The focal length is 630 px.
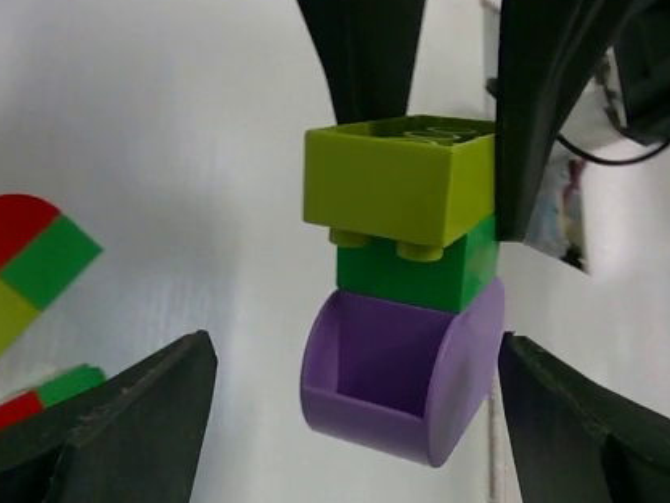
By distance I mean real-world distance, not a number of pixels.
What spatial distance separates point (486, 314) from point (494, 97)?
0.345 m

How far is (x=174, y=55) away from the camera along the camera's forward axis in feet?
1.026

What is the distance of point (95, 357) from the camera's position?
256 mm

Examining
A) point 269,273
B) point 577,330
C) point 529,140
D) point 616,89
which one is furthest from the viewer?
point 577,330

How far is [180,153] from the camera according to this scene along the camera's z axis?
303mm

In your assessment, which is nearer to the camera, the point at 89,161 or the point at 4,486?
the point at 4,486

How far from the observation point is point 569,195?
52.9cm

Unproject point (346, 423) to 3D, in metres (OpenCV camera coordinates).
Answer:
(0.003, 0.039, 0.142)

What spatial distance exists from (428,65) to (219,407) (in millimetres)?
285

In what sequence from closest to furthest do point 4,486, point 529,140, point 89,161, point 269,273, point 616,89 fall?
point 4,486 < point 529,140 < point 89,161 < point 269,273 < point 616,89

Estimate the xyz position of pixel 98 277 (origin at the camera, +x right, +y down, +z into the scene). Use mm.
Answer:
(-96, 11, 265)

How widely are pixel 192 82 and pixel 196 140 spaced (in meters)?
0.030

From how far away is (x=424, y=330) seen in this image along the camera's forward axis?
135mm

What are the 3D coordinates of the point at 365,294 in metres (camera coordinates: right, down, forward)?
(0.007, 0.010, 0.141)

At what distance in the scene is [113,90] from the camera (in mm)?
288

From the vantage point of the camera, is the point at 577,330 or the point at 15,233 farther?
the point at 577,330

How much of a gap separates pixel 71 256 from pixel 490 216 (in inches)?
6.13

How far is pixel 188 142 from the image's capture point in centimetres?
30.7

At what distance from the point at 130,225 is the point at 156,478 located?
7.03 inches

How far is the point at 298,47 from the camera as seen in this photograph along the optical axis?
0.368 m

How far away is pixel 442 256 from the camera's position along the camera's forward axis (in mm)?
131

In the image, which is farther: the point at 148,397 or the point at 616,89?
the point at 616,89
